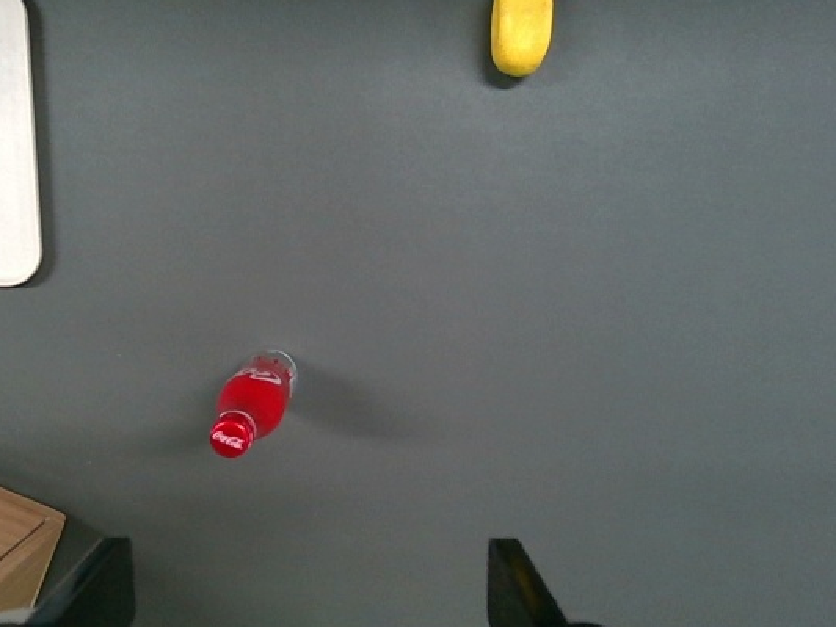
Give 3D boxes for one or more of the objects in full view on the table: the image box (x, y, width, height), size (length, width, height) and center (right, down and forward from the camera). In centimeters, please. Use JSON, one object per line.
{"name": "red Coca-Cola bottle", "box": [210, 350, 86, 108], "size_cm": [4.8, 4.1, 18.4], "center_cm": [-12.7, 6.2, 47.8]}

